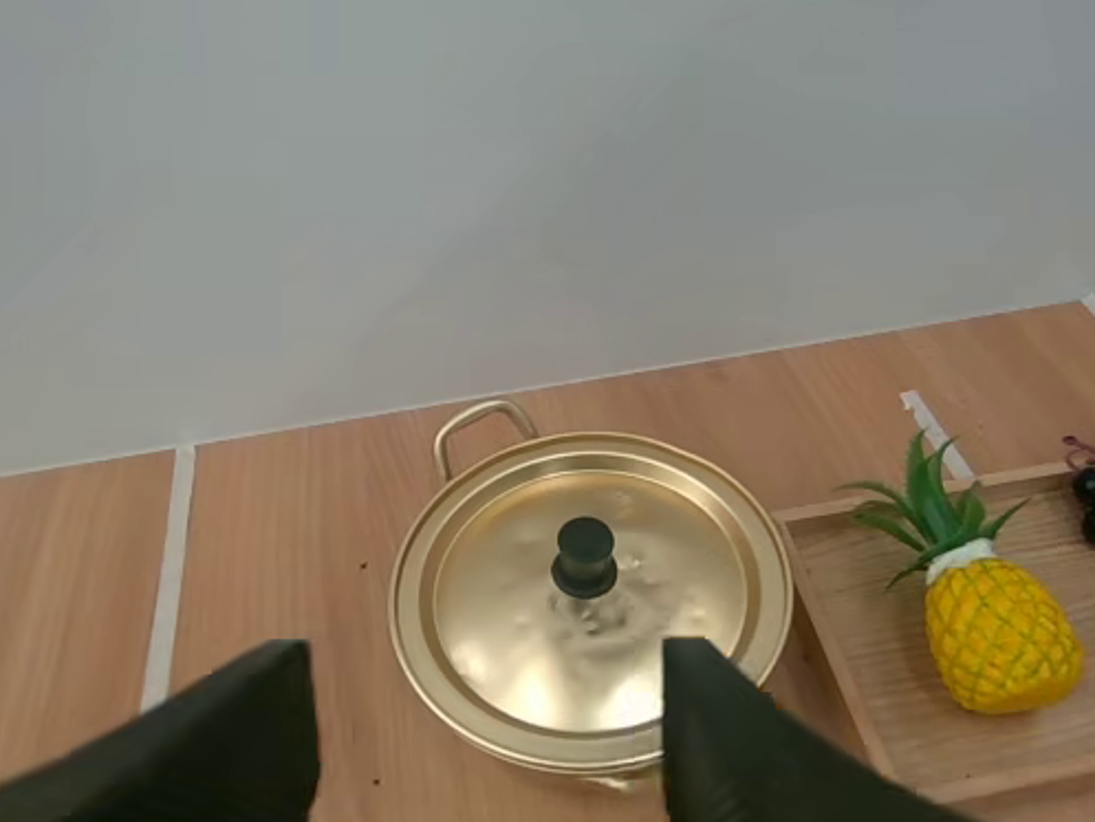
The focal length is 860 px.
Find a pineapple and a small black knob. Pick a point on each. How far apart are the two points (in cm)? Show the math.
Pineapple: pixel (1007, 651), depth ≈ 34.8 cm
Small black knob: pixel (587, 571), depth ≈ 34.5 cm
Offset in the image plane ≈ 17.5 cm
Depth offset = 34.8 − 34.5 = 0.3 cm
Total distance = √(offset in the image plane² + depth offset²) = √(17.5² + 0.3²) = 17.5 cm
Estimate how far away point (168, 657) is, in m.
0.431
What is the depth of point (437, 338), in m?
0.509
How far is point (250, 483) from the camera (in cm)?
50.8
